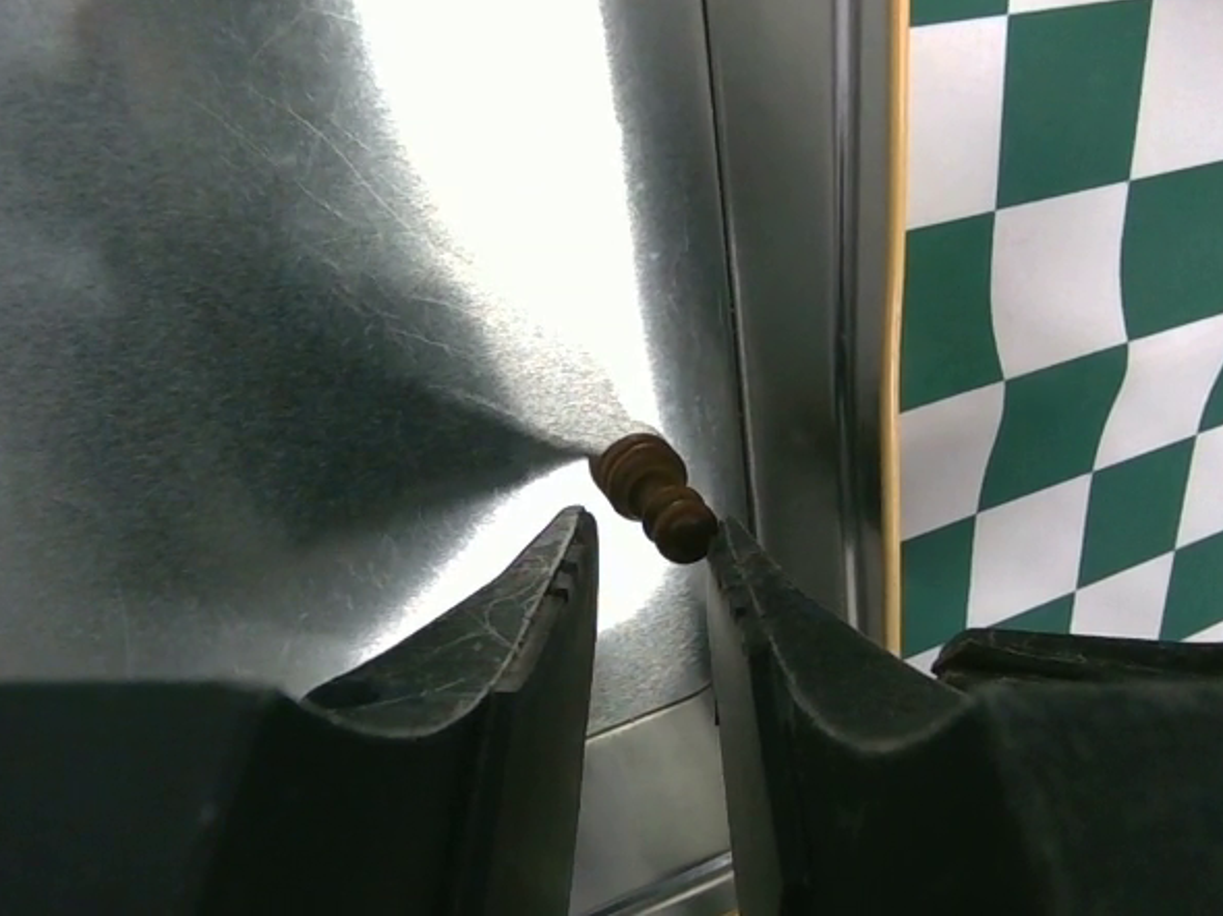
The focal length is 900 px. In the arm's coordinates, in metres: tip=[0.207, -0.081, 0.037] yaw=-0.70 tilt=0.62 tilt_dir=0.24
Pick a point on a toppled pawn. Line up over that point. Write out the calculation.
Toppled pawn: pixel (637, 469)
Spot straight below the gripper: (647, 533)
Offset right in the picture ≈ 0.002 m
Offset up in the picture ≈ 0.007 m
Picture right, in the arm's axes = (cos(yaw), sin(yaw)) = (cos(-0.70), sin(-0.70)) = (0.765, -0.644)
Picture up, in the arm's axes = (-sin(yaw), cos(yaw)) = (0.644, 0.765)
Move = offset right · picture right + offset up · picture up = 0.002 · (0.765, -0.644) + 0.007 · (0.644, 0.765) = (0.006, 0.004) m
New position = tip + move = (0.207, -0.081) + (0.006, 0.004) = (0.213, -0.077) m
Distance to move = √(0.006² + 0.004²) = 0.007 m
Lined up before moving (within 0.02 m)? 0.007 < 0.02, so yes
